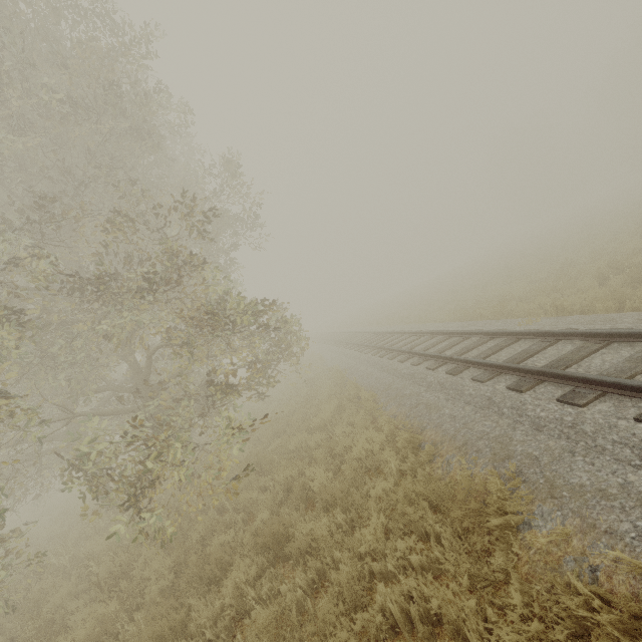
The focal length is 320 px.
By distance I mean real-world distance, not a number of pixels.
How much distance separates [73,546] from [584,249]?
23742 millimetres

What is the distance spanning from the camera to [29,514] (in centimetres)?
1577

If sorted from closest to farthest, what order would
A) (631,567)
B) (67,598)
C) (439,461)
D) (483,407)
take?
(631,567) → (439,461) → (483,407) → (67,598)

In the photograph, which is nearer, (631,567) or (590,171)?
(631,567)

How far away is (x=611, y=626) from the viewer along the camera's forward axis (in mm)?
2352

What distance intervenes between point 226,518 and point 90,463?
293 cm

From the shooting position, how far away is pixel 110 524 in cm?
966

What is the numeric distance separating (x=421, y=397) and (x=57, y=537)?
488 inches

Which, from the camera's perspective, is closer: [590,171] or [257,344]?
[257,344]

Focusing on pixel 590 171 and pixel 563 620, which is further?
pixel 590 171

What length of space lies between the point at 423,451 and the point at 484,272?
84.5 feet

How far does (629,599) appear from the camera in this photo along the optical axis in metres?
2.55

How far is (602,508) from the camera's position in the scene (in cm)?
316

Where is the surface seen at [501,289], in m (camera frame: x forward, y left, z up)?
(15.77, -8.84, 1.55)

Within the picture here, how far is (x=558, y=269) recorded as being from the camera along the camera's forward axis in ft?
47.5

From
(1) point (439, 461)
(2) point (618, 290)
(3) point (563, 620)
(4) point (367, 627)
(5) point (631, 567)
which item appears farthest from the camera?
(2) point (618, 290)

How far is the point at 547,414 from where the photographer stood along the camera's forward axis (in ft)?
15.6

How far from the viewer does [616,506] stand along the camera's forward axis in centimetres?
312

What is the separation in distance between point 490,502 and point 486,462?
2.98ft

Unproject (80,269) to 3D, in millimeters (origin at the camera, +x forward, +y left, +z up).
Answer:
(9367, 7011, 1508)

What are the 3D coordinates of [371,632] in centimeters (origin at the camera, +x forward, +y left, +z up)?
(320, -50, -310)

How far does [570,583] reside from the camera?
9.82 feet

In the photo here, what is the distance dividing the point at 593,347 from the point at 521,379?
141cm
